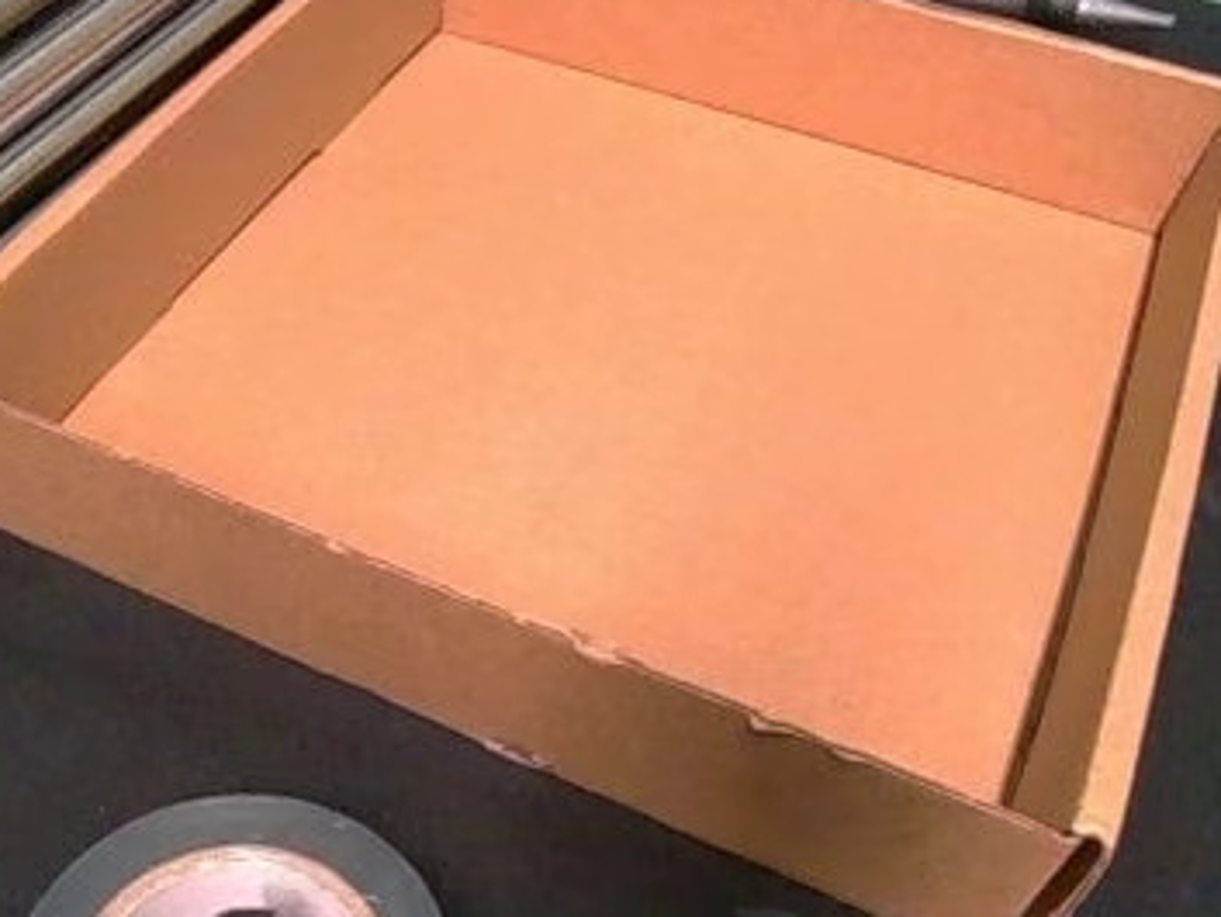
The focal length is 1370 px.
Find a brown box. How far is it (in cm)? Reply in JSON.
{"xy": [662, 358], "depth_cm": 28.4}
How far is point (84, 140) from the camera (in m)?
0.264
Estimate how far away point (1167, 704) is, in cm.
23.2
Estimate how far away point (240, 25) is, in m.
0.301
